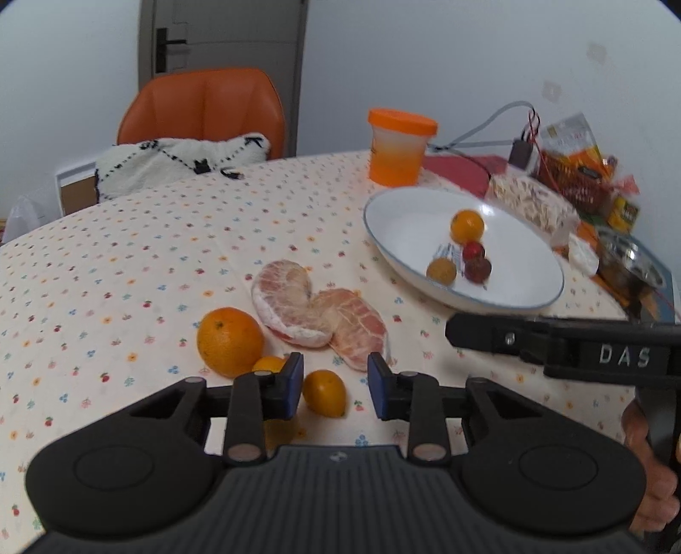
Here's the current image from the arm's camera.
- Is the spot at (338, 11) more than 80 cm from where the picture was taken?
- yes
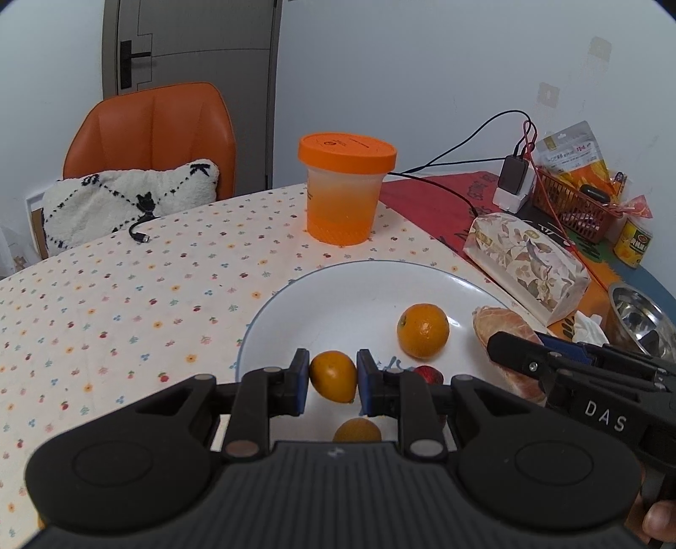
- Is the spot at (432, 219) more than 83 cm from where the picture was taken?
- no
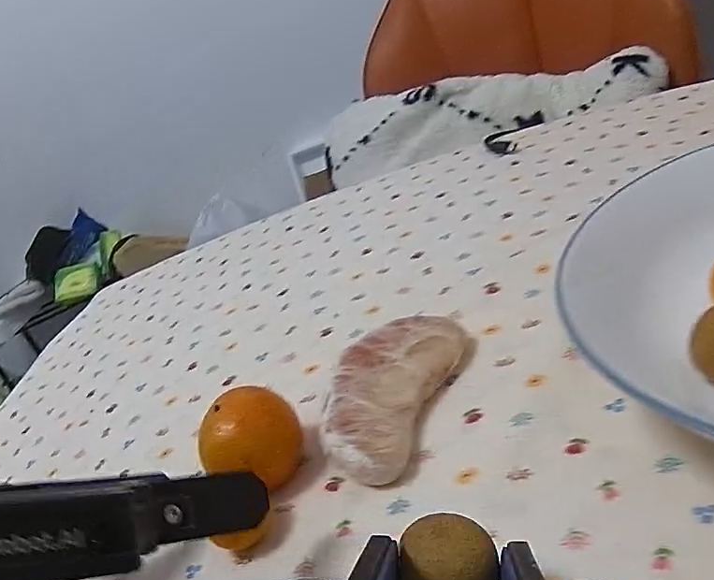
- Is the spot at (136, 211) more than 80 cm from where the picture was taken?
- yes
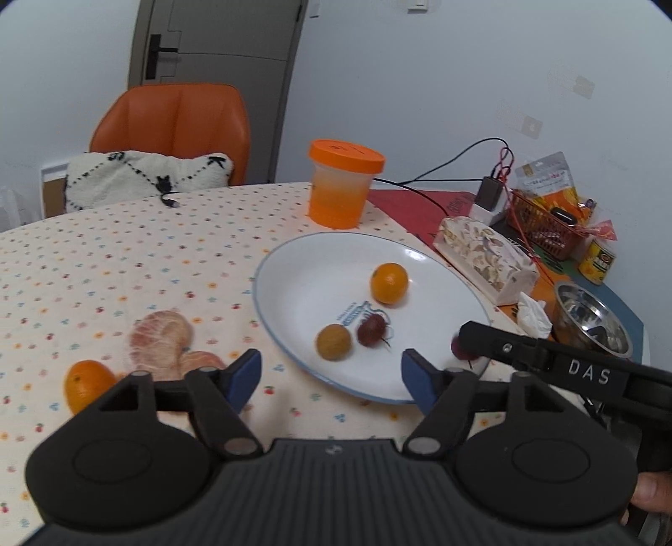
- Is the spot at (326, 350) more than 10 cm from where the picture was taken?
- yes
